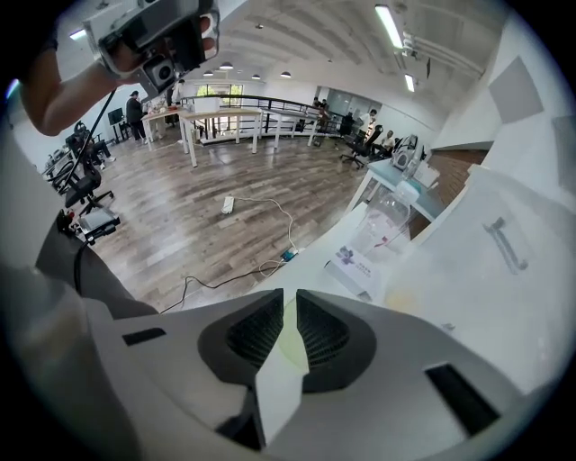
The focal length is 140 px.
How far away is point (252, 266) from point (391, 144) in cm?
526.7

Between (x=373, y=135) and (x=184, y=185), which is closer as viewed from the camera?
(x=184, y=185)

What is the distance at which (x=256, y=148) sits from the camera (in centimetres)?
223.2

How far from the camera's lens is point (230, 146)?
236.5cm

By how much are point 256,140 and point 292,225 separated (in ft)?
5.868

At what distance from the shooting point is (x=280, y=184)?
70.75 inches

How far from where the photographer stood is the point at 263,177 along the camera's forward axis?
5.954 ft

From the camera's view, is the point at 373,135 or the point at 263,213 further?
the point at 373,135

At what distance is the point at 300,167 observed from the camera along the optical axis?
7.464 feet

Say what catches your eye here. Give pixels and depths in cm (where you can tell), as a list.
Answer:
- printed card [356, 261]: 25.6 cm
- clear plastic container [389, 221]

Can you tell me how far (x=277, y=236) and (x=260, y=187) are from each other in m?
0.761

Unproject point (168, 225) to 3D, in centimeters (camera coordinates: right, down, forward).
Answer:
(-115.2, -0.1, 104.4)

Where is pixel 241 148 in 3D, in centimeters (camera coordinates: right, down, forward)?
(-93.1, -153.1, 237.4)

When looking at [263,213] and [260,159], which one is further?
[260,159]

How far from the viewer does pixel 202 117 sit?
4.246 feet

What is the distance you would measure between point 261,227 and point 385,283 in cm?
112.4

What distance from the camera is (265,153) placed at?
2.377 meters

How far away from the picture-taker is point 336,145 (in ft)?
12.900
